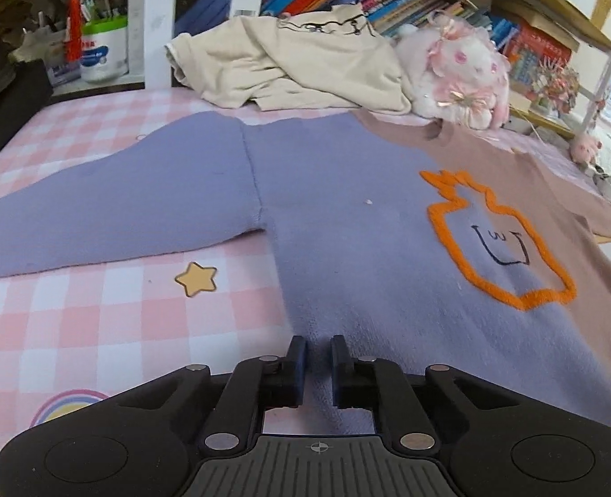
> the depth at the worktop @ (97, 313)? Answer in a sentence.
Relative to the camera, the worktop @ (97, 313) sits at a depth of 15.9 centimeters.
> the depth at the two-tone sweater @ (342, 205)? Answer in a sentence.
Relative to the camera, the two-tone sweater @ (342, 205) sits at a depth of 24.2 centimeters.
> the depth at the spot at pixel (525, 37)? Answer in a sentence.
Relative to the camera, the spot at pixel (525, 37) sits at a depth of 48.6 centimeters.
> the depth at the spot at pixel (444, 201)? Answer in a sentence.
Relative to the camera, the spot at pixel (444, 201) sits at a depth of 27.7 centimeters.
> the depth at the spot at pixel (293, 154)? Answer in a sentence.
Relative to the camera, the spot at pixel (293, 154) sits at a depth of 28.1 centimeters.
